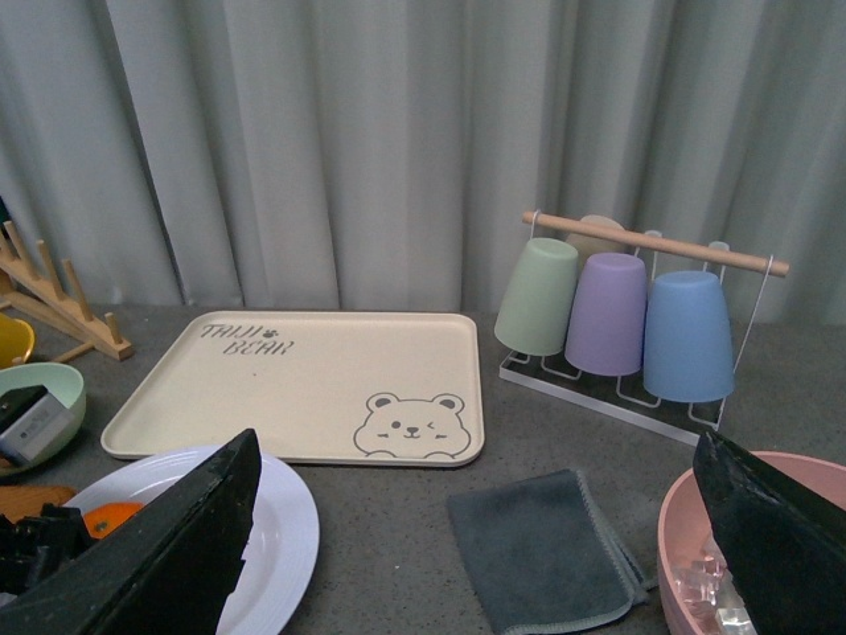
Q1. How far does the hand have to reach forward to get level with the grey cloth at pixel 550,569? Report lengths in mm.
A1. 172 millimeters

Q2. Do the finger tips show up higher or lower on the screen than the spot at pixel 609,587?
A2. Higher

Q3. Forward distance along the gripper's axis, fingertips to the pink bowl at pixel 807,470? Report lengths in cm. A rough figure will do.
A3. 19 centimeters

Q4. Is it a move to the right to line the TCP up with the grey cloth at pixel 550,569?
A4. Yep

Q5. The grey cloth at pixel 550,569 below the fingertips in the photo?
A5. Yep

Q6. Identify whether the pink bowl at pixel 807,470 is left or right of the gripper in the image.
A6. Right

